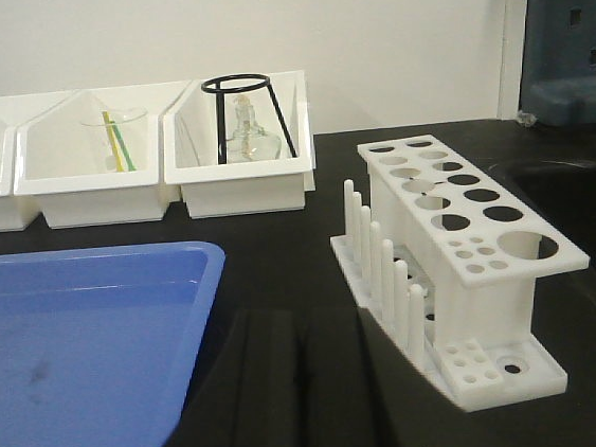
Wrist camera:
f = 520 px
depth reading for the point at (90,54): 77.2 cm.
the point at (93,257) vs the point at (56,374) farther: The point at (93,257).
est. distance the point at (403,114) to the point at (93,257): 52.6 cm.
the point at (44,298) depth (from camera): 46.6 cm.
depth to the point at (403,114): 80.9 cm.
real distance the point at (90,54) to the point at (44,298): 44.7 cm.
nearer to lens (the point at (464,319) / the point at (112,201)): The point at (464,319).
